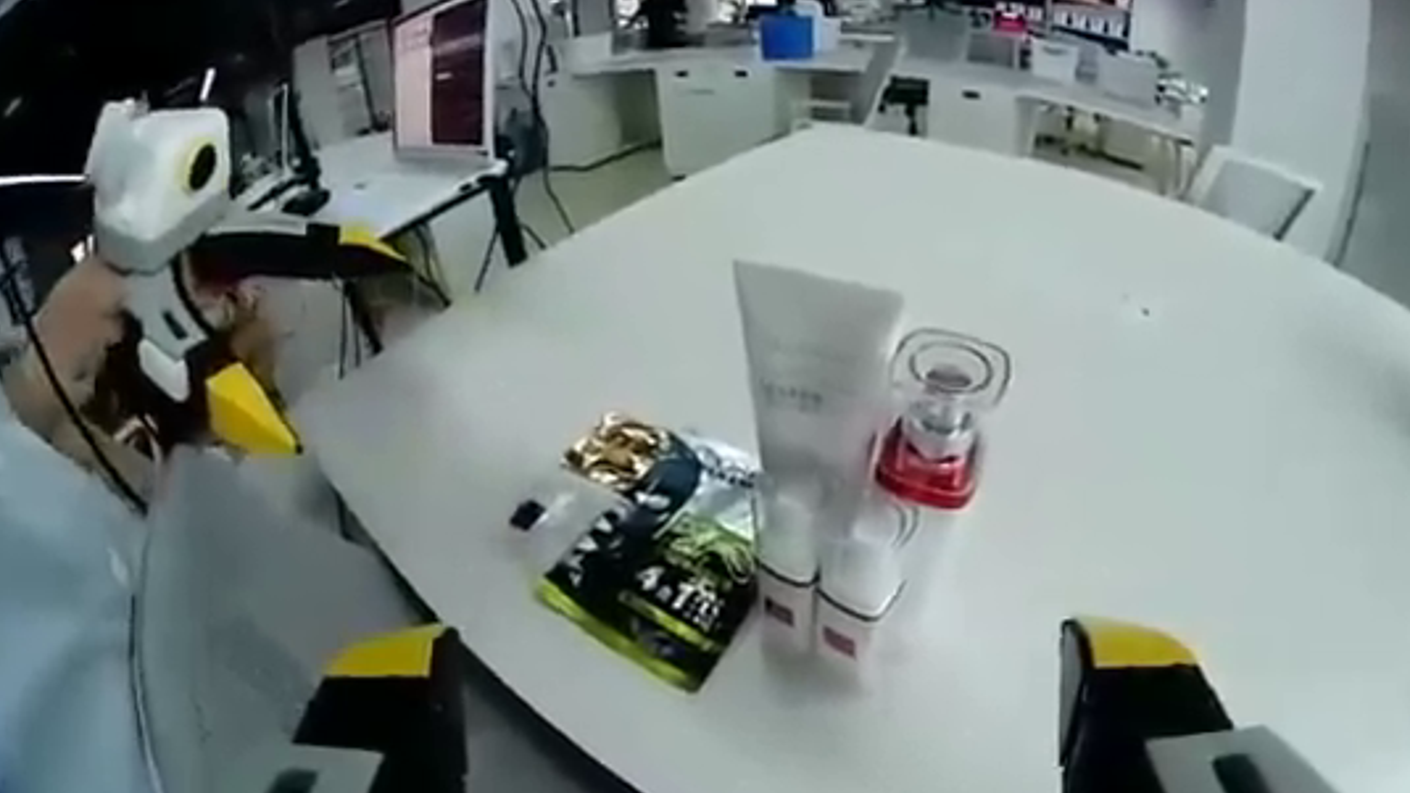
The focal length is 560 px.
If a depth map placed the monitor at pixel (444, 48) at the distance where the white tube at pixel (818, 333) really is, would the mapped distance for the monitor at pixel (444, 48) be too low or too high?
too low
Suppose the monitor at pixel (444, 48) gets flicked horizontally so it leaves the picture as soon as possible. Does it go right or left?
left
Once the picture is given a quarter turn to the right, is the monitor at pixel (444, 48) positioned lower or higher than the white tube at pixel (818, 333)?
higher
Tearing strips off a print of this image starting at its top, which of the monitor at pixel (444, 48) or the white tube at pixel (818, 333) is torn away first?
the monitor
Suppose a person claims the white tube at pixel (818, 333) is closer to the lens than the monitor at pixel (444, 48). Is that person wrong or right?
right
